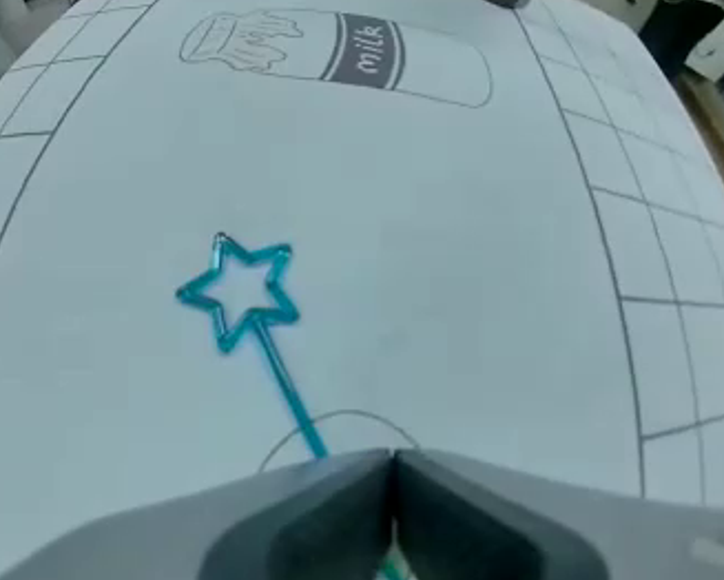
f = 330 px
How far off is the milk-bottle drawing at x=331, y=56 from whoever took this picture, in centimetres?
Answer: Somewhere near 17.8 centimetres.
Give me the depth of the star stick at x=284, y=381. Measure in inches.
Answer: That's 4.5 inches.
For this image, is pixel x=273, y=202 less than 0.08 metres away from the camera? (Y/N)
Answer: N.
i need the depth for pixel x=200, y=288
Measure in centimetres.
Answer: Maybe 12.2 centimetres.
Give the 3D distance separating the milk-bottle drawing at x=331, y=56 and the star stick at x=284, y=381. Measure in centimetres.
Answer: They're about 18.6 centimetres apart.
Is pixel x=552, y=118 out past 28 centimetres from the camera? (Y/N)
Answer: N.
